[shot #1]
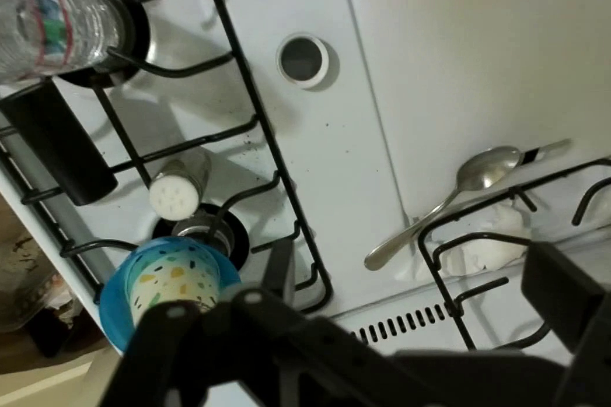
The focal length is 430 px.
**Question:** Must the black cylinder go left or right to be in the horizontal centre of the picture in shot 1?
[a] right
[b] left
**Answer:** a

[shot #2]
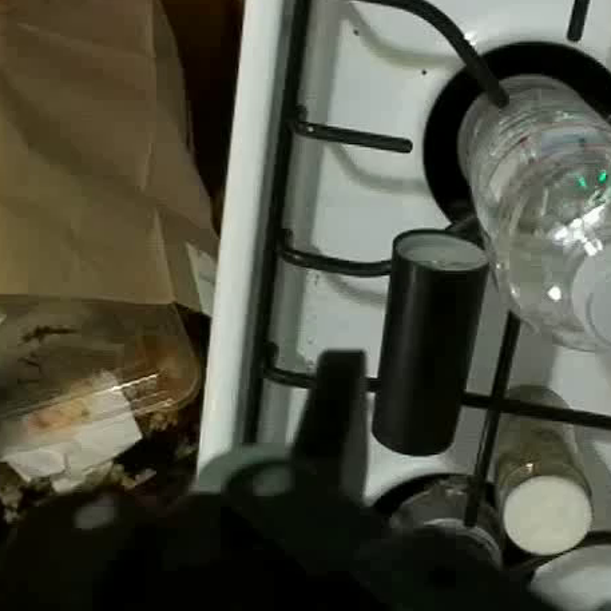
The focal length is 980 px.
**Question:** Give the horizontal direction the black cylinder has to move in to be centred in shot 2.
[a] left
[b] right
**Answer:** a

